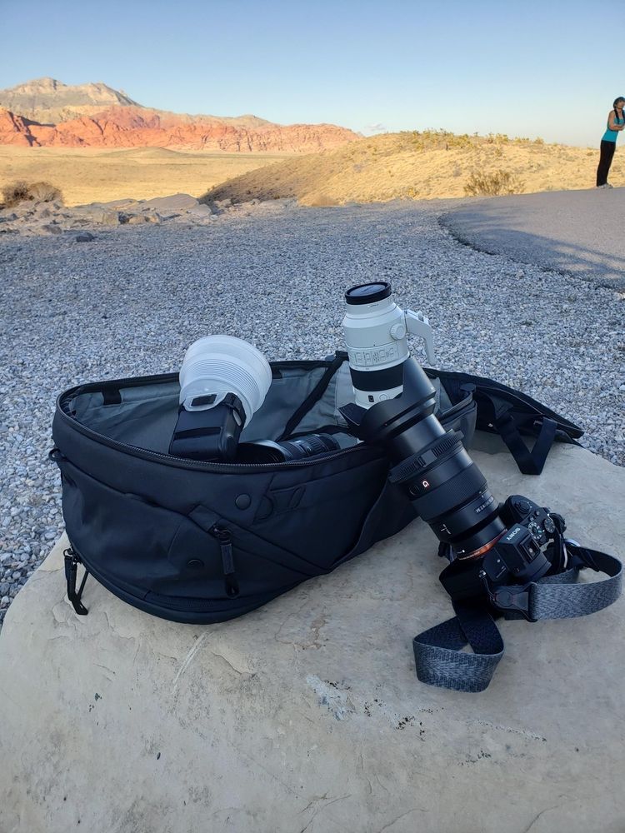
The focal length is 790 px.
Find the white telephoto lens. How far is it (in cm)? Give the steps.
Location: (374, 343)
Endpoints: (372, 283), (379, 401)
Size in the image = √((379 − 372)² + (401 − 283)²) = 118 px
Actual size ≈ 11.2 cm
Distance = focal length × actual size / size in the image = 790 × 11.2 / 118 = 75.0 cm
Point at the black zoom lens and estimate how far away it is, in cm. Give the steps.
Location: (432, 466)
Endpoints: (392, 399), (484, 549)
Size in the image = √((484 − 392)² + (549 − 399)²) = 176 px
Actual size ≈ 15.9 cm
Distance = focal length × actual size / size in the image = 790 × 15.9 / 176 = 71.4 cm
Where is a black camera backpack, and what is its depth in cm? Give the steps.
Location: (246, 506)
Endpoints: (67, 523), (575, 427)
Size in the image = √((575 − 67)² + (523 − 427)²) = 517 px
Actual size ≈ 49.4 cm
Distance = focal length × actual size / size in the image = 790 × 49.4 / 517 = 75.5 cm
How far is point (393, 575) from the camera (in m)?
0.810
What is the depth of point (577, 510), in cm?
89.0
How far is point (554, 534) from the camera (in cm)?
72.5
